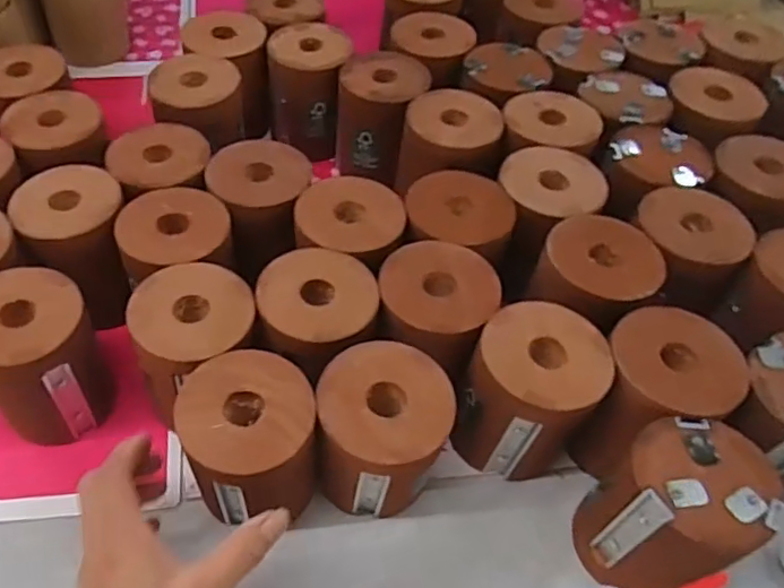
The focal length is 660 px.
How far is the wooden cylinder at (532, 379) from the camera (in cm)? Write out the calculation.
Edge pixels: (568, 309), (487, 473)
Physical size ~ 12.1 cm
Apparent size = sqrt((568 - 487)**2 + (473 - 309)**2) = 183 px
Distance from the camera = focal length * physical size / apparent size = 660 * 12.1 / 183 = 43.6 cm
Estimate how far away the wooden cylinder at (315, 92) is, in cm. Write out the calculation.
Edge pixels: (330, 24), (306, 156)
Physical size ~ 12.9 cm
Apparent size = sqrt((330 - 306)**2 + (156 - 24)**2) = 134 px
Distance from the camera = focal length * physical size / apparent size = 660 * 12.9 / 134 = 63.5 cm
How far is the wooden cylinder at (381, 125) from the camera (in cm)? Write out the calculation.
Edge pixels: (395, 52), (347, 175)
Physical size ~ 12.0 cm
Apparent size = sqrt((395 - 347)**2 + (175 - 52)**2) = 132 px
Distance from the camera = focal length * physical size / apparent size = 660 * 12.0 / 132 = 60.0 cm
